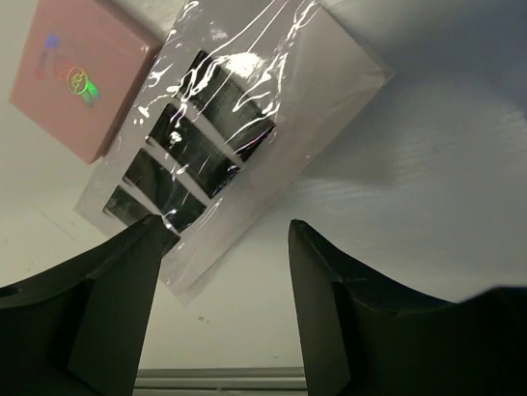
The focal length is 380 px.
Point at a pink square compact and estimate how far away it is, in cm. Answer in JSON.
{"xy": [85, 64], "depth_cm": 16.6}
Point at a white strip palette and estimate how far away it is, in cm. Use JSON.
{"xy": [220, 132], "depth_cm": 17.1}
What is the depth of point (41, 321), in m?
0.062
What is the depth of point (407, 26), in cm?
13.1
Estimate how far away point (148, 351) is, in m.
0.271
